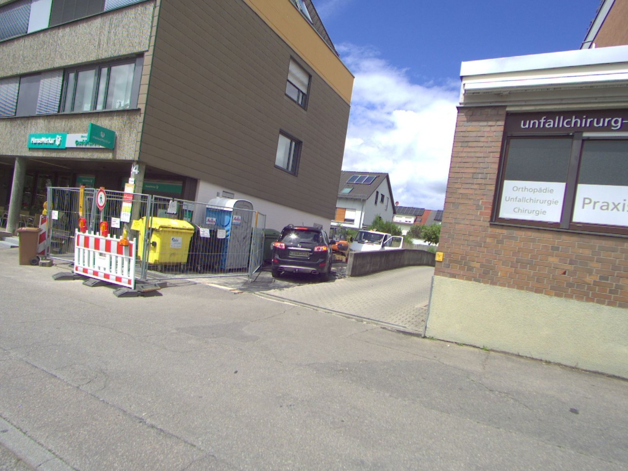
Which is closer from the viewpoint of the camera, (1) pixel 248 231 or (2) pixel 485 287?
(2) pixel 485 287

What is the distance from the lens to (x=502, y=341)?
20.5ft

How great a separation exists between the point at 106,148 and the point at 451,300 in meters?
10.1

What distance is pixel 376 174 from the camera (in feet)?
171

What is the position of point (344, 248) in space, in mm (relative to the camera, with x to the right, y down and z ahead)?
(2540, 1080, 32591)

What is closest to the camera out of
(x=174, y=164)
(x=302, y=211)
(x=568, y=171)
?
(x=568, y=171)

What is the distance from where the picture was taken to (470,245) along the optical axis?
660 cm

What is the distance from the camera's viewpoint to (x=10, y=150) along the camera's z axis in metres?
14.2

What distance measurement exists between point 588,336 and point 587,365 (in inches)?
15.8

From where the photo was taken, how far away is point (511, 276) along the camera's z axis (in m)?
6.27

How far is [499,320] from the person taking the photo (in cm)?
628

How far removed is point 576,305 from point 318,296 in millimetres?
5411

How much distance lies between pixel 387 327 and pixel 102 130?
933cm

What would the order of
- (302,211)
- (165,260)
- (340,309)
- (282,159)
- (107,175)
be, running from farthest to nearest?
(302,211), (282,159), (107,175), (165,260), (340,309)

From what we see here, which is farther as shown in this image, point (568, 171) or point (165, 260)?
point (165, 260)

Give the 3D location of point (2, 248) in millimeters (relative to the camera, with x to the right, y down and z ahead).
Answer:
(-10609, 417, 12640)

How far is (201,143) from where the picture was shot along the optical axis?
1268cm

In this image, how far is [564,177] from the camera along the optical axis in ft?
20.5

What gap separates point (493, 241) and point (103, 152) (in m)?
10.9

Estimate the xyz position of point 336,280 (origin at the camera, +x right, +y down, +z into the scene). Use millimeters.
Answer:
(741, 1470, 13324)

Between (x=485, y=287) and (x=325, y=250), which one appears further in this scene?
(x=325, y=250)

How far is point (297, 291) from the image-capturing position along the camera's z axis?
10.1 m

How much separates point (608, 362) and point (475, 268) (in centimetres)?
210
